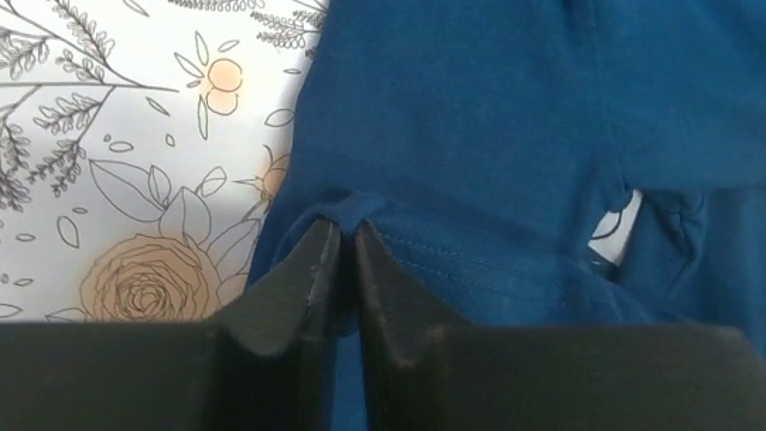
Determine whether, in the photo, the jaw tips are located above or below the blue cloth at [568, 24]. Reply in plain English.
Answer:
In the photo, the jaw tips are below the blue cloth at [568, 24].
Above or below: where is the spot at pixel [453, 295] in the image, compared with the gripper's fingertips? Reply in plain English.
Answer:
The spot at pixel [453, 295] appears below the gripper's fingertips in the image.
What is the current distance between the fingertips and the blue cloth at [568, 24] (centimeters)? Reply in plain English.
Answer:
About 11.3 centimetres from the blue cloth at [568, 24].
